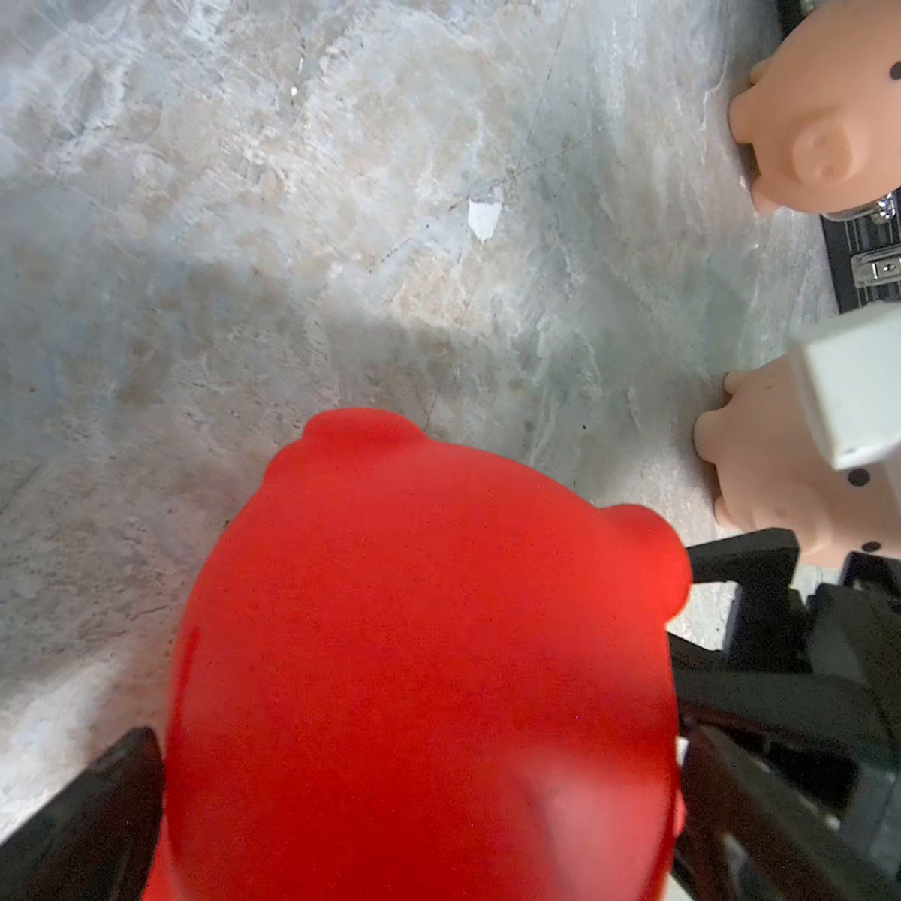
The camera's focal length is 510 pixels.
Which way to the peach-pink piggy bank @ [863, 107] from the tool tip, left or right?
Right.
Along the line the hand is pointing, how far ahead of the fingertips does the peach-pink piggy bank @ [863, 107] lie? (in millimeters) A rough figure will do.
252 mm.
displacement to the red piggy bank @ [423, 736], fingertip origin, gripper axes
(in millimeters) A rough figure will do.
1 mm right, then 17 mm up, then 11 mm back.
In the robot's wrist image, does the tool tip move up or down to aim at the peach-pink piggy bank @ [863, 107]?
Up.
